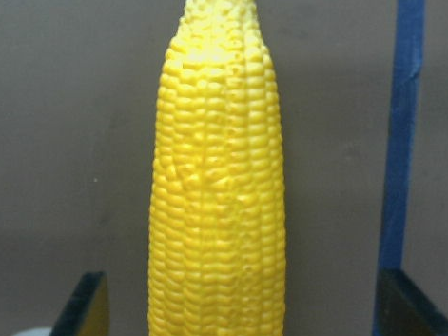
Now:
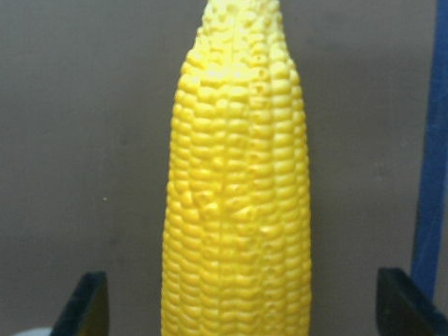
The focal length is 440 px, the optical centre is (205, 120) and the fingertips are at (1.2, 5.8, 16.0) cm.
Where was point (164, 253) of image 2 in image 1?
[150, 226]
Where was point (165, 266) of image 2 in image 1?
[151, 238]
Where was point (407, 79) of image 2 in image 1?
[372, 66]
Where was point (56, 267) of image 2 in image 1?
[49, 250]
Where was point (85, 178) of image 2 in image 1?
[76, 161]
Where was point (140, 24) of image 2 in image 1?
[127, 15]
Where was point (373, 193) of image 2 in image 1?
[343, 172]
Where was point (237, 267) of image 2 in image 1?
[217, 233]
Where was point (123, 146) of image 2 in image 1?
[112, 130]
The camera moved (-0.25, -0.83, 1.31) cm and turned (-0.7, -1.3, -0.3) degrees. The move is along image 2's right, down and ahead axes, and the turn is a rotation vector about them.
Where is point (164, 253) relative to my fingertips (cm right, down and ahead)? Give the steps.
Same point in image 1: (150, 226)
Lens distortion: small
Corrected for the turn = (150, 226) rotated by (0.7, 1.3, 0.3) degrees = (160, 220)
Shift in y = 220 - 253 = -33 px
Pixels from centre = 220 - 120 = 100 px
Depth = (focal length × move down - pixels from centre × move ahead) / shift = (440 × (-0.83) - 100 × 1.31) / (-33) = (-365.2 - 131) / (-33) = -496.2 / (-33) = 15.0 cm
Right of the camera = (x - centre x) × depth / focal length = (164 - 205) × 15.0 / 440 = -1.4 cm
Down from the camera = (y - centre y) × depth / focal length = (253 - 120) × 15.0 / 440 = 4.5 cm
Offset = (right, down, depth) - fingertips = (-1.4, 4.5, 15.0) - (1.2, 5.8, 16.0) = (-2.6, -1.3, -1.0) cm
Between the fingers? maybe
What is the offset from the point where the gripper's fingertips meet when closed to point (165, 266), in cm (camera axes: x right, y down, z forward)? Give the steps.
Same point in image 1: (151, 238)
Lens distortion: small
Corrected for the turn = (151, 238) rotated by (0.7, 1.3, 0.3) degrees = (161, 232)
Shift in y = 232 - 266 = -34 px
Pixels from centre = 232 - 120 = 112 px
Depth = (focal length × move down - pixels from centre × move ahead) / shift = (440 × (-0.83) - 112 × 1.31) / (-34) = (-365.2 - 146.72) / (-34) = -511.92 / (-34) = 15.1 cm
Right of the camera = (x - centre x) × depth / focal length = (165 - 205) × 15.1 / 440 = -1.4 cm
Down from the camera = (y - centre y) × depth / focal length = (266 - 120) × 15.1 / 440 = 5.0 cm
Offset = (right, down, depth) - fingertips = (-1.4, 5.0, 15.1) - (1.2, 5.8, 16.0) = (-2.6, -0.8, -0.9) cm
Between the fingers? maybe
